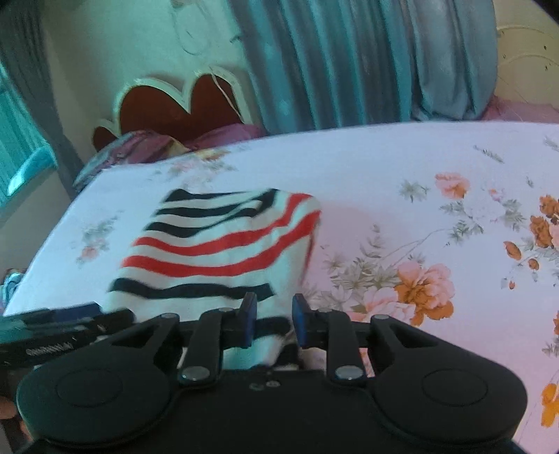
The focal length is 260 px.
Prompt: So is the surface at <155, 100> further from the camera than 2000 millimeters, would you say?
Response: No

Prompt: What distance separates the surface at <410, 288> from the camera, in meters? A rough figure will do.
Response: 0.21

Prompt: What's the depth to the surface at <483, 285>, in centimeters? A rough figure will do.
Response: 18

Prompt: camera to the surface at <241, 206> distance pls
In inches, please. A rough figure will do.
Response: 13

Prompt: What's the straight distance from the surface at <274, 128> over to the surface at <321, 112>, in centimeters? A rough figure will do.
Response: 30

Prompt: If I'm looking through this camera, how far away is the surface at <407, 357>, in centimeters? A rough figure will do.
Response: 6

